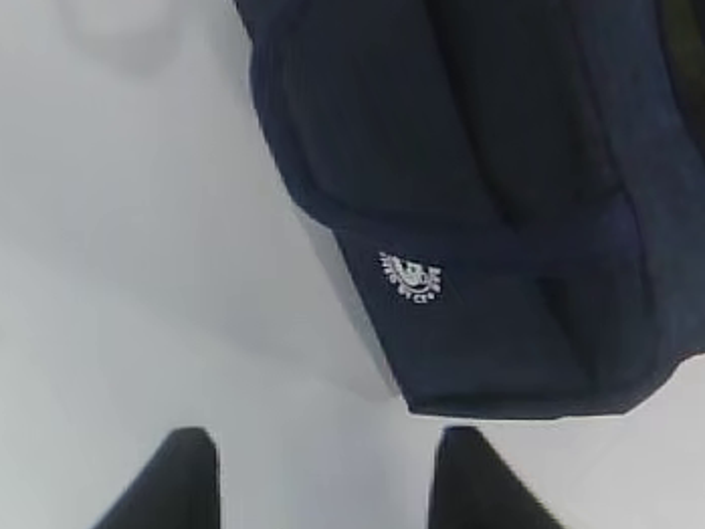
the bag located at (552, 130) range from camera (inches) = 11
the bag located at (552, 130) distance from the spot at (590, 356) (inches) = 3
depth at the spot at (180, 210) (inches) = 16
